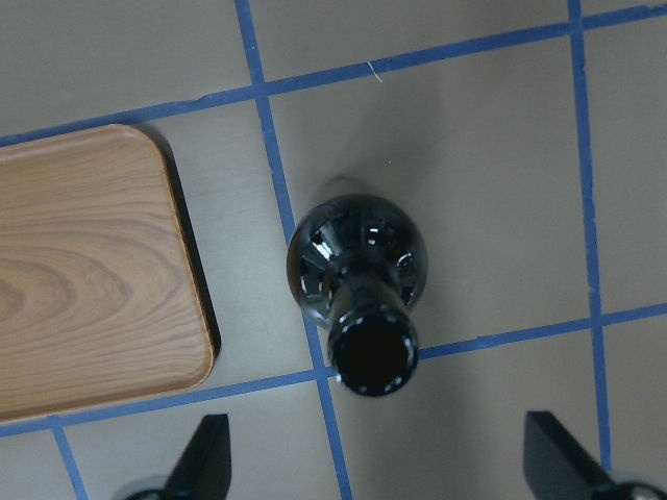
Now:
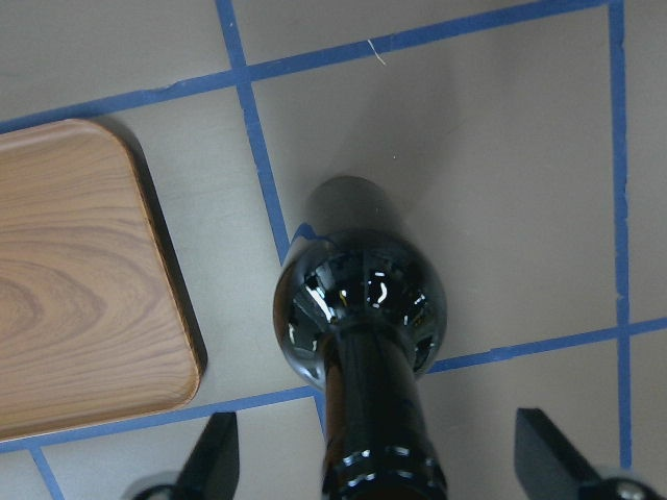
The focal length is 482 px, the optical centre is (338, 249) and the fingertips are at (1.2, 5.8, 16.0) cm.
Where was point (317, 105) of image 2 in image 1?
[324, 117]
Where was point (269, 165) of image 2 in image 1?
[281, 167]
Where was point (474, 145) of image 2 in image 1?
[459, 152]
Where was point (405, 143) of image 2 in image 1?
[399, 150]
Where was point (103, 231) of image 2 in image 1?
[135, 224]
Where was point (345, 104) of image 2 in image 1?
[348, 117]
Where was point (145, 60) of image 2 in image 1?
[178, 76]
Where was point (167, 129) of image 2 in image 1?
[194, 135]
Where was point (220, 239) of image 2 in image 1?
[236, 232]
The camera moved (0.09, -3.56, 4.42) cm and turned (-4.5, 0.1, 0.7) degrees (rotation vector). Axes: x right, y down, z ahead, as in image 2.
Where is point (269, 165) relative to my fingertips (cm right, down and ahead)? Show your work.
Same point in image 1: (281, 167)
Lens distortion: small
Corrected for the turn = (281, 167) rotated by (4.5, -0.1, -0.7) degrees = (278, 128)
Shift in y = 128 - 165 = -37 px
Pixels from centre = 128 - 249 = -121 px
Depth = (focal length × move down - pixels from centre × move ahead) / shift = (482 × (-3.56) - (-121) × 4.42) / (-37) = (-1715.92 - (-534.82)) / (-37) = -1181.1 / (-37) = 31.9 cm
Right of the camera = (x - centre x) × depth / focal length = (269 - 338) × 31.9 / 482 = -4.6 cm
Down from the camera = (y - centre y) × depth / focal length = (165 - 249) × 31.9 / 482 = -5.6 cm
From the fingertips = (right, down, depth) - fingertips = (-4.6, -5.6, 31.9) - (1.2, 5.8, 16.0) = (-5.8, -11.4, 15.9) cm
Between the fingers? no
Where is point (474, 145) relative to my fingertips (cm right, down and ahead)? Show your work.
Same point in image 1: (459, 152)
Lens distortion: small
Corrected for the turn = (459, 152) rotated by (4.5, -0.1, -0.7) degrees = (459, 110)
Shift in y = 110 - 145 = -35 px
Pixels from centre = 110 - 249 = -139 px
Depth = (focal length × move down - pixels from centre × move ahead) / shift = (482 × (-3.56) - (-139) × 4.42) / (-35) = (-1715.92 - (-614.38)) / (-35) = -1101.54 / (-35) = 31.5 cm
Right of the camera = (x - centre x) × depth / focal length = (474 - 338) × 31.5 / 482 = 8.9 cm
Down from the camera = (y - centre y) × depth / focal length = (145 - 249) × 31.5 / 482 = -6.8 cm
From the fingertips = (right, down, depth) - fingertips = (8.9, -6.8, 31.5) - (1.2, 5.8, 16.0) = (7.7, -12.6, 15.5) cm
Between the fingers? no
